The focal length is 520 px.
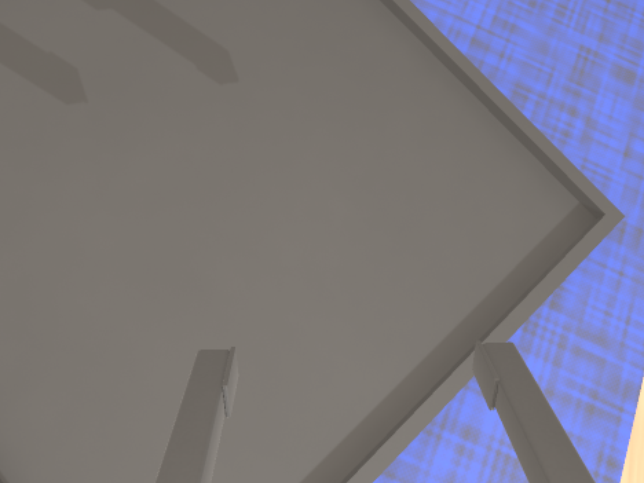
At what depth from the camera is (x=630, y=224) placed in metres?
0.275

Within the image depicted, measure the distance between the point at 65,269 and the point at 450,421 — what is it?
186mm

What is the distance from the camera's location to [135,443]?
0.707 ft

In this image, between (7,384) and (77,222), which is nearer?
(7,384)

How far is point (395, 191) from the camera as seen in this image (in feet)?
0.850

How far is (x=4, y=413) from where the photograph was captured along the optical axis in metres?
0.212

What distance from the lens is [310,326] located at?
0.776 feet

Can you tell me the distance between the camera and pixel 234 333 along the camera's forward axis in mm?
232

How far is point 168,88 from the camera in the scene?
258 millimetres

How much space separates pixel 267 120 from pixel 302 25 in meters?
0.060

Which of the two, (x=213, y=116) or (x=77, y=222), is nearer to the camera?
(x=77, y=222)

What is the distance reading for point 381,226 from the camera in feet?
0.831

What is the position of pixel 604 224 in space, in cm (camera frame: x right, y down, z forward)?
(14.3, -0.8, 26.0)

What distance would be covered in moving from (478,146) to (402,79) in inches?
2.13

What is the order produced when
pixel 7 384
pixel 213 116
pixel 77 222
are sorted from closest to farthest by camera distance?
1. pixel 7 384
2. pixel 77 222
3. pixel 213 116

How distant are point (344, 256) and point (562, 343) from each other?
0.115m

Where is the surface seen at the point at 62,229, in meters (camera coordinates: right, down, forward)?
(-0.117, -0.006, 0.234)
